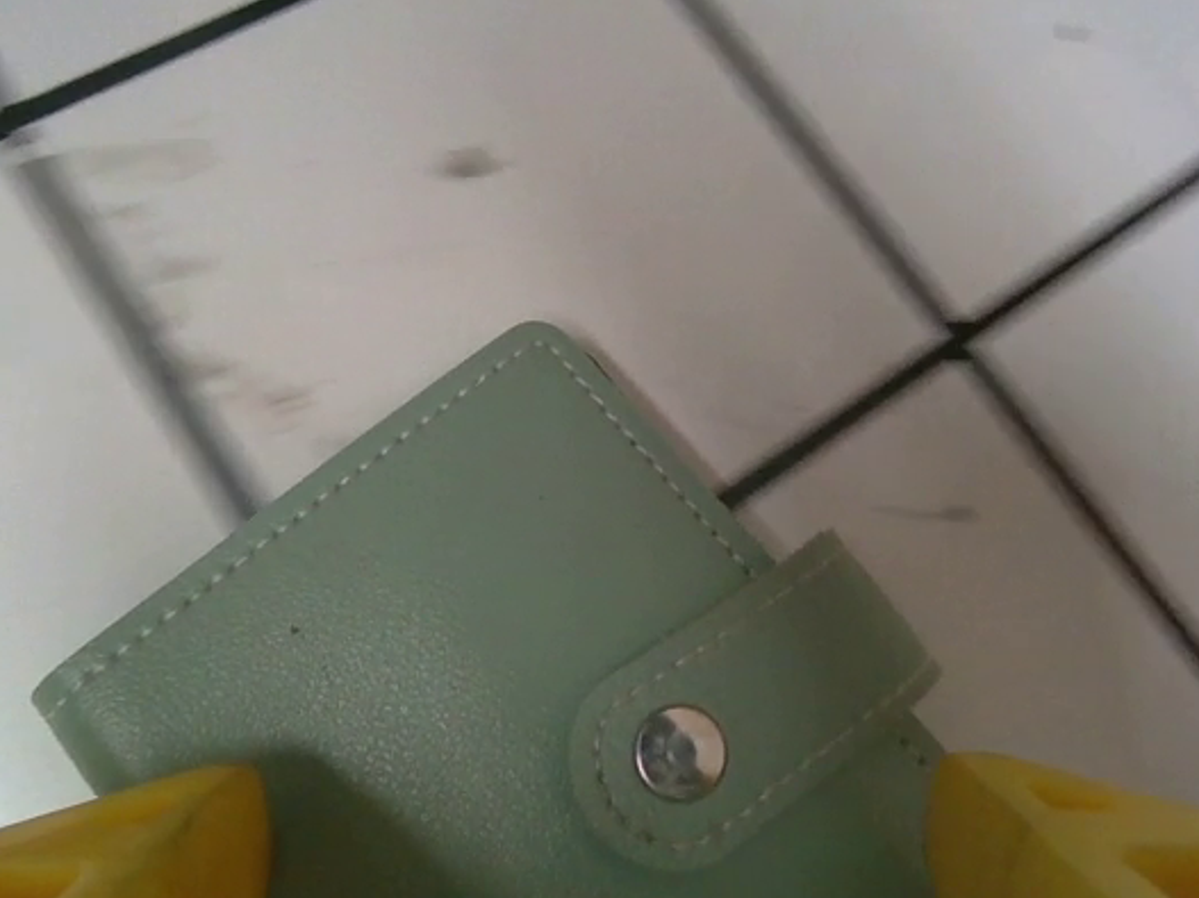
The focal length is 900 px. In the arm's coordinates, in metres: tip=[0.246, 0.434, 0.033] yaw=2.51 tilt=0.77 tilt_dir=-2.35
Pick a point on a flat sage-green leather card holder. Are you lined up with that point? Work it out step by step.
Flat sage-green leather card holder: pixel (451, 676)
Spot straight below the gripper: (582, 804)
Offset right in the picture: about -0.015 m
Offset up in the picture: about 0.014 m
Picture right, in the arm's axes = (cos(yaw), sin(yaw)) = (cos(2.51), sin(2.51)) = (-0.807, 0.590)
Picture up, in the arm's axes = (-sin(yaw), cos(yaw)) = (-0.590, -0.807)
Move = offset right * picture right + offset up * picture up = -0.015 * (-0.807, 0.590) + 0.014 * (-0.590, -0.807) = (0.004, -0.020) m
Goal = tip + move = (0.246, 0.434) + (0.004, -0.020) = (0.250, 0.414) m
Distance to move = sqrt(0.004^2 + (-0.020)^2) = 0.02040 m
Lined up (within 0.02 m)? 0.02040 >= 0.02, so no
